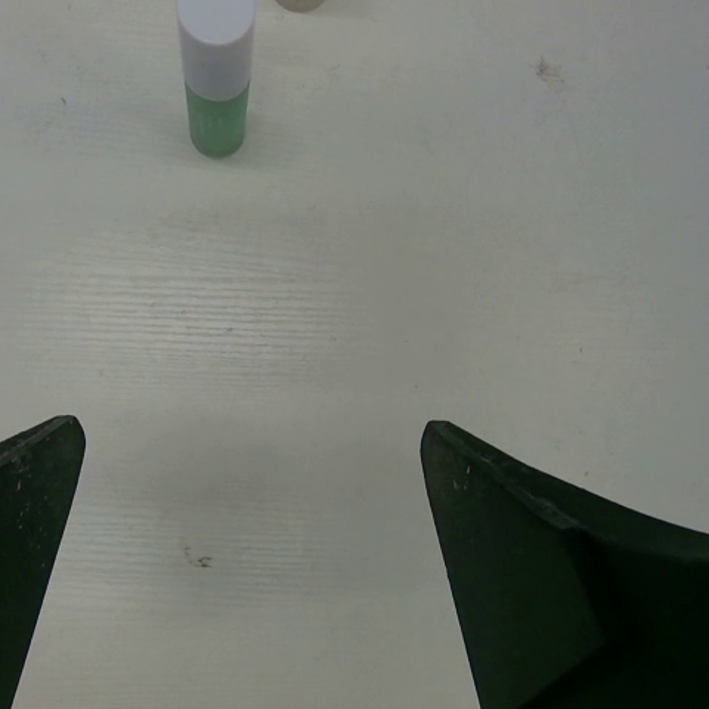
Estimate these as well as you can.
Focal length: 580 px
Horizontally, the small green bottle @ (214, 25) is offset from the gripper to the left.
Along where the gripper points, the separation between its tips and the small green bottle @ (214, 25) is 15.1 centimeters.
